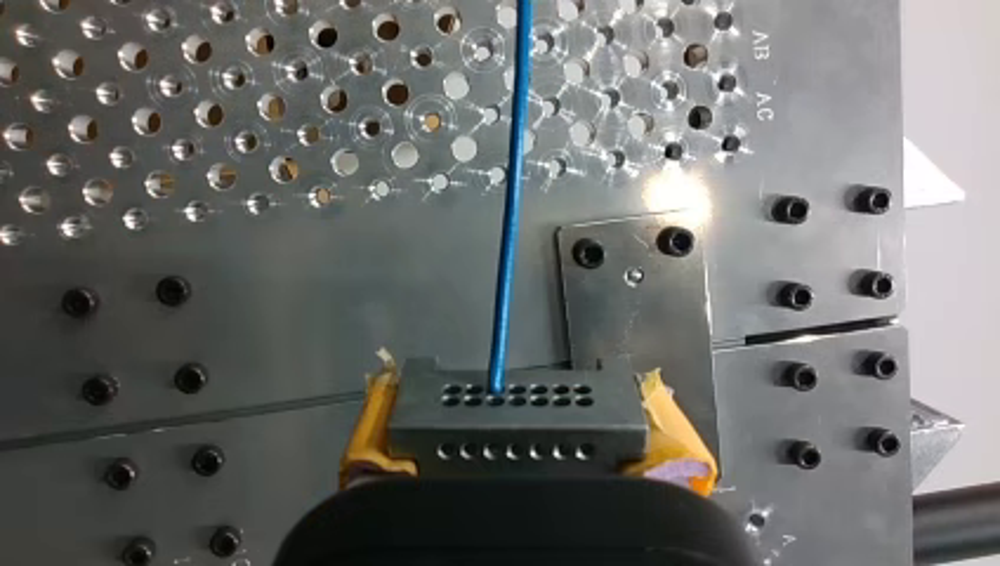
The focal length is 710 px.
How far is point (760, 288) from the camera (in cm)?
25.3
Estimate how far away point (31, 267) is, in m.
0.23
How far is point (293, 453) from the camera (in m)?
0.25
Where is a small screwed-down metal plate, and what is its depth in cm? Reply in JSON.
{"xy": [829, 512], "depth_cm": 26.9}
